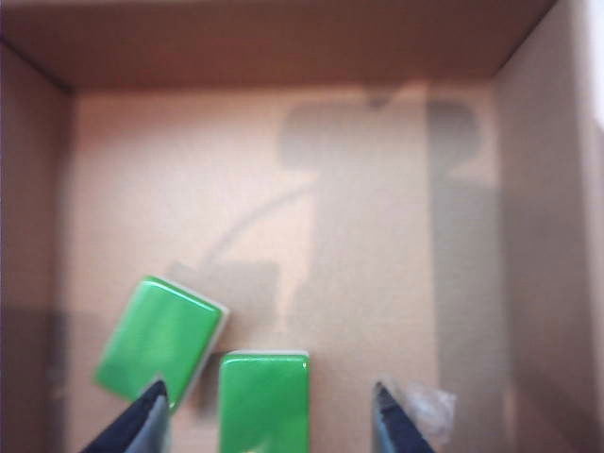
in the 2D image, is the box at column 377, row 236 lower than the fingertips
no

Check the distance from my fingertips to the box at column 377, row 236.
0.100 m

